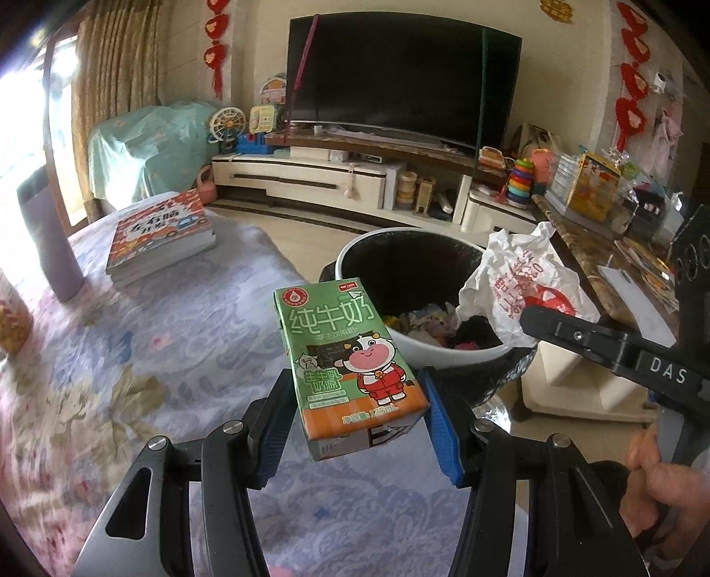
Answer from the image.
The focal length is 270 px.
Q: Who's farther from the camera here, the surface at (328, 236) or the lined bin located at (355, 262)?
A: The surface at (328, 236)
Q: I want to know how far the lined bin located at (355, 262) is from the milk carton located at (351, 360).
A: 19.5 cm
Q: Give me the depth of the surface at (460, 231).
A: 124.8 cm
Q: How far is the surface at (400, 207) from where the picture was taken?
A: 130.2 cm
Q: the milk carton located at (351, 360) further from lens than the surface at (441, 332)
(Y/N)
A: N
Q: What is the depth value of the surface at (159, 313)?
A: 22.6 cm
